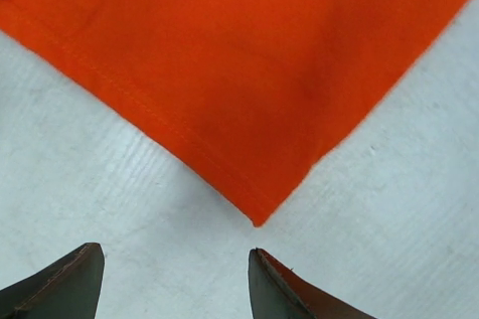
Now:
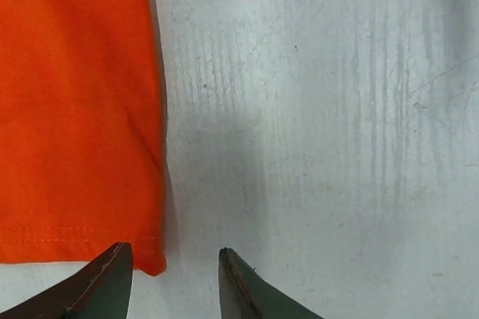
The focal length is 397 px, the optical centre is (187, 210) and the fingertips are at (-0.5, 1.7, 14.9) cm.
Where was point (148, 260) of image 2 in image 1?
[257, 213]
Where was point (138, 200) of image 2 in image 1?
[280, 174]
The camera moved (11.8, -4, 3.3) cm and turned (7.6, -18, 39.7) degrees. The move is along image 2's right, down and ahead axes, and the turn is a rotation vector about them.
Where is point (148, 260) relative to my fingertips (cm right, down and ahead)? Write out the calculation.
In image 1: (257, 213)
Lens distortion: small
With the camera's turn undone = (257, 213) rotated by (-7.6, 18, -39.7) degrees = (390, 170)
Parallax in x = 390 - 148 = 242 px
Pixels from centre = 390 - 187 = 203 px
Depth = (focal length * move right - pixels from centre * move ahead) / parallax = (397 * 11.8 - 203 * 3.3) / 242 = (4684.6 - 669.9) / 242 = 4014.7 / 242 = 16.6 cm
Right of the camera = (x - centre x) * depth / focal length = (148 - 187) * 16.6 / 397 = -1.6 cm
Down from the camera = (y - centre y) * depth / focal length = (260 - 210) * 16.6 / 397 = 2.1 cm
From the fingertips = (right, down, depth) - fingertips = (-1.6, 2.1, 16.6) - (-0.5, 1.7, 14.9) = (-1.1, 0.4, 1.7) cm
Is that point where the fingertips would close? maybe
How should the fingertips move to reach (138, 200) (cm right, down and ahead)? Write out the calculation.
In image 1: (280, 174)
Lens distortion: small
With the camera's turn undone = (280, 174) rotated by (-7.6, 18, -39.7) degrees = (380, 121)
Parallax in x = 380 - 138 = 242 px
Pixels from centre = 380 - 187 = 193 px
Depth = (focal length * move right - pixels from centre * move ahead) / parallax = (397 * 11.8 - 193 * 3.3) / 242 = (4684.6 - 636.9) / 242 = 4047.7 / 242 = 16.7 cm
Right of the camera = (x - centre x) * depth / focal length = (138 - 187) * 16.7 / 397 = -2.1 cm
Down from the camera = (y - centre y) * depth / focal length = (200 - 210) * 16.7 / 397 = -0.4 cm
From the fingertips = (right, down, depth) - fingertips = (-2.1, -0.4, 16.7) - (-0.5, 1.7, 14.9) = (-1.6, -2.1, 1.8) cm
Is that point where the fingertips would close? no
